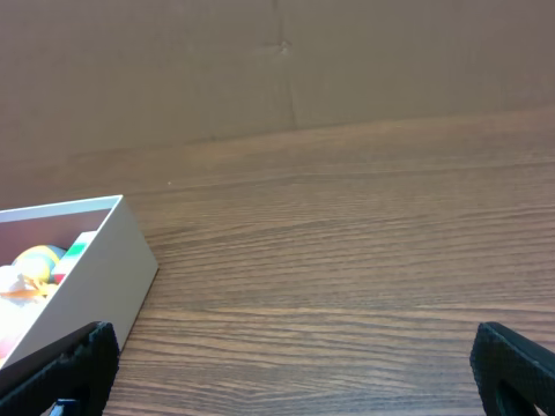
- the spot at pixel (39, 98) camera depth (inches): 26
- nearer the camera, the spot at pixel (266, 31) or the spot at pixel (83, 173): spot at pixel (266, 31)
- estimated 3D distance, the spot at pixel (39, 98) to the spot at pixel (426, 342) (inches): 28
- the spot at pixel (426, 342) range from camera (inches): 11
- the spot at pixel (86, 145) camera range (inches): 28
